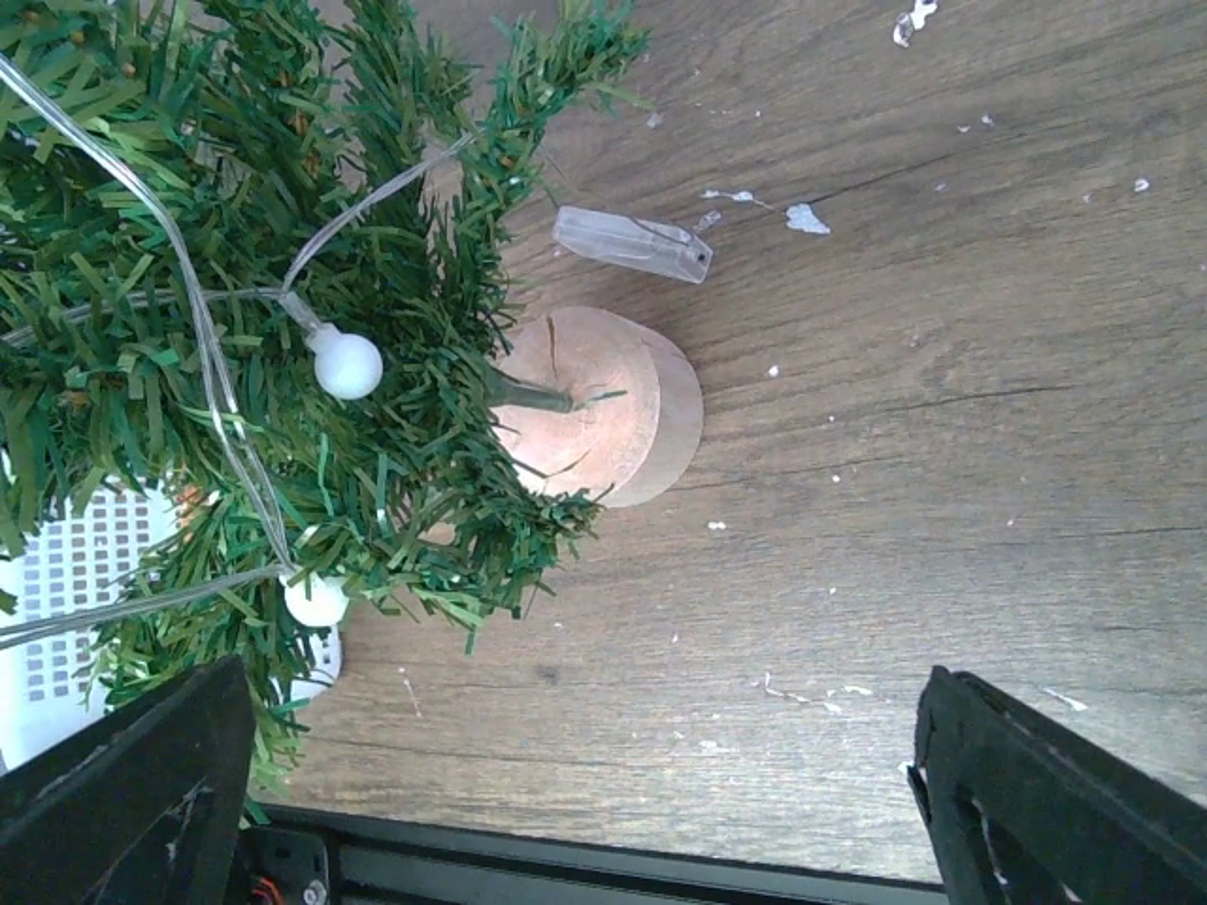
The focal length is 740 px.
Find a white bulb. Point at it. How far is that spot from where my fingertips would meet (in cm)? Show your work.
Where the fingertips would meet: at (612, 718), depth: about 9.5 cm
White bulb: at (325, 608), depth: about 15.8 cm
Ahead = object depth - fingertip depth = 15.8 - 9.5 = 6.3 cm
Right of the fingertips: about -6.1 cm
Down from the fingertips: about -0.1 cm
Distance = sqrt(ahead^2 + right^2 + down^2) = sqrt(6.3^2 + (-6.1)^2 + (-0.1)^2) = 8.8 cm
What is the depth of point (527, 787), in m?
0.41
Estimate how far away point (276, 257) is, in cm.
18.2
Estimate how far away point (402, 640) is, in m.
0.46
